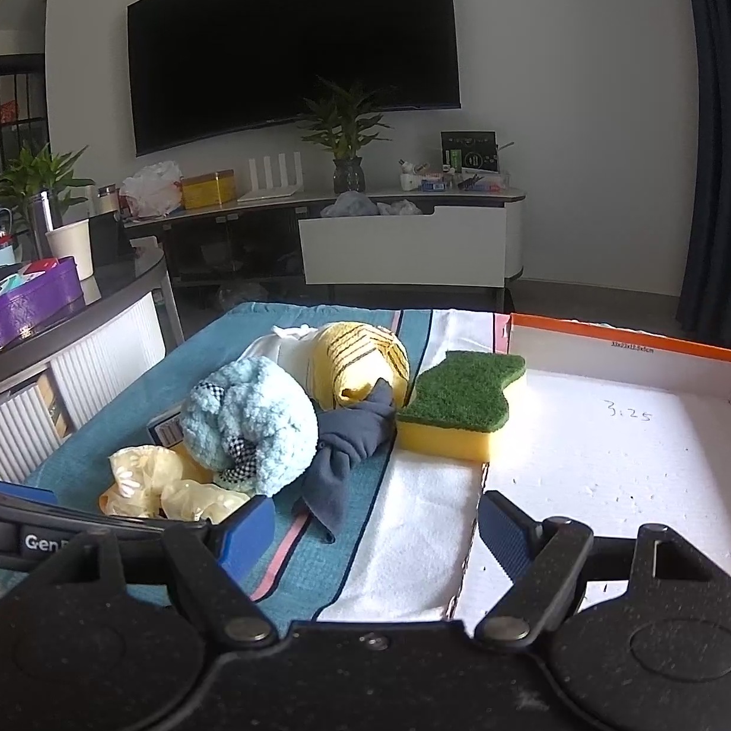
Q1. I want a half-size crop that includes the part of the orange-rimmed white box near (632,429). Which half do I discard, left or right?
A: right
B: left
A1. B

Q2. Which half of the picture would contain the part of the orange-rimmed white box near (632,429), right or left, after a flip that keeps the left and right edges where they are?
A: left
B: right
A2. B

